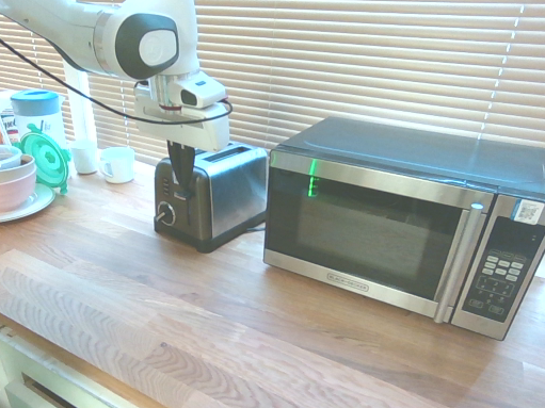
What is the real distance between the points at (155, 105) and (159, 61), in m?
0.149
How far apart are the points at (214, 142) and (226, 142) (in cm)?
2.4
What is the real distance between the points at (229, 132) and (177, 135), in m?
0.097
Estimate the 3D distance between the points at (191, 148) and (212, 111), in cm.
10.3
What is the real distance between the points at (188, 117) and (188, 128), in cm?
1.8
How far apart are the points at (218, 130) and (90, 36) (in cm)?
22.4
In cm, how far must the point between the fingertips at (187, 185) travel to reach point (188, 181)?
1.9
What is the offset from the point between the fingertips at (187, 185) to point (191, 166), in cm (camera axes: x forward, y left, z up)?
-3.3, -1.1, 3.1
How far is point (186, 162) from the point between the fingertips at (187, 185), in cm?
6.1
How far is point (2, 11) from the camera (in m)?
0.526
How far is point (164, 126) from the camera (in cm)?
75.0
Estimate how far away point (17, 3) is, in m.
0.534
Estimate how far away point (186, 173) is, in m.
0.787
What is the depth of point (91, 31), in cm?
58.0
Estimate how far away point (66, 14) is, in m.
0.600
